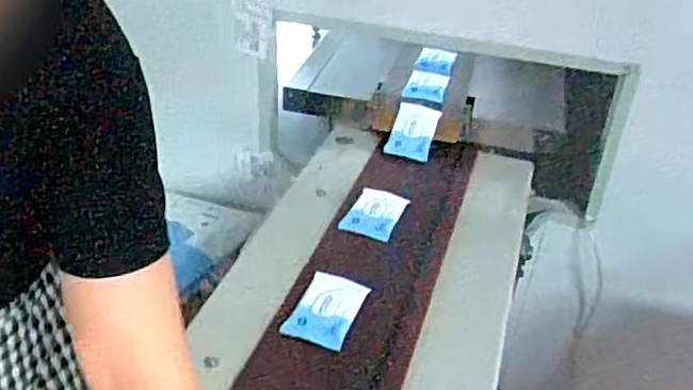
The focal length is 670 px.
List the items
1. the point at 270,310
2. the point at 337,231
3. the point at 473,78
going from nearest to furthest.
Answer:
the point at 270,310
the point at 337,231
the point at 473,78

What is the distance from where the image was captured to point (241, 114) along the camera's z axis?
184.8cm

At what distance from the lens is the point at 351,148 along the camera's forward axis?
1.737 metres

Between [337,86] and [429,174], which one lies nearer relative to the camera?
[429,174]

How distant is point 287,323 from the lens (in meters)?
1.023

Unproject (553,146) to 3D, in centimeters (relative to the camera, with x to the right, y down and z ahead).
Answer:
(59.1, -13.8, 191.9)

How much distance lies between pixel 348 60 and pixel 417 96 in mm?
353

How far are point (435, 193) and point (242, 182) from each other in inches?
24.38

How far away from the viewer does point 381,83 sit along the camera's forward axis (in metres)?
1.944

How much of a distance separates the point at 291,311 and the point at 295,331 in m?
0.050

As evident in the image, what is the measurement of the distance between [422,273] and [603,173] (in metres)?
0.938

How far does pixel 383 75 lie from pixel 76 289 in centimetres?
158.4

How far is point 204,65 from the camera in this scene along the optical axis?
181.7cm

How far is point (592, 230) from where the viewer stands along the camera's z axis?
6.524 ft

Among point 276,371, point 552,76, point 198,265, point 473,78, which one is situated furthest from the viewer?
point 473,78

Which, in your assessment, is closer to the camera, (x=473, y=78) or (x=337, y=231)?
(x=337, y=231)

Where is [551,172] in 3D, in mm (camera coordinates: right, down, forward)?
(607, -68, 1990)

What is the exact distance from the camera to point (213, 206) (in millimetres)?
1842

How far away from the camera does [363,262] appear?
47.19 inches

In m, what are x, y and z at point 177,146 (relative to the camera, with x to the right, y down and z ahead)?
(-0.476, -0.137, 1.894)

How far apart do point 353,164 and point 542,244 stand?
78.7cm

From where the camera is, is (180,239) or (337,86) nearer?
(180,239)

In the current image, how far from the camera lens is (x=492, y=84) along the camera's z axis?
2.035 meters
